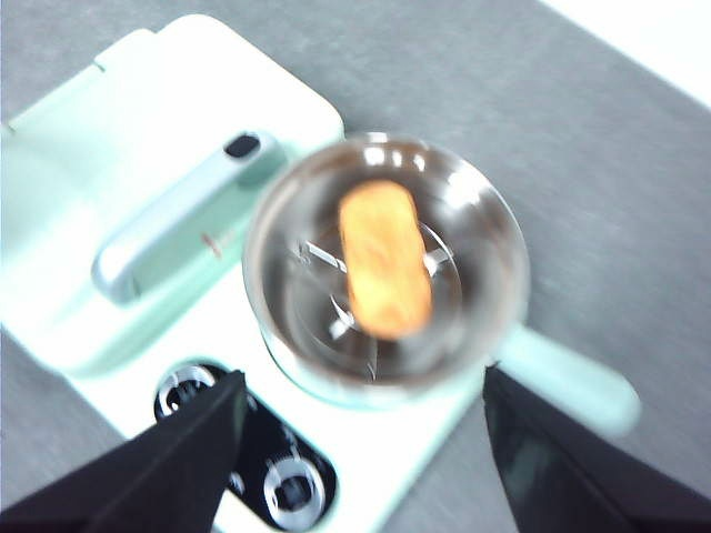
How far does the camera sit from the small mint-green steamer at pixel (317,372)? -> 24.1 centimetres
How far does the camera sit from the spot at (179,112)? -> 35.0 centimetres
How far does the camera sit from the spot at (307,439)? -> 31.2 centimetres
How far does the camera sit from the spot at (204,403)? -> 10.1 centimetres
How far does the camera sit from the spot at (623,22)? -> 51.3 centimetres
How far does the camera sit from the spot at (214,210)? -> 31.9 centimetres
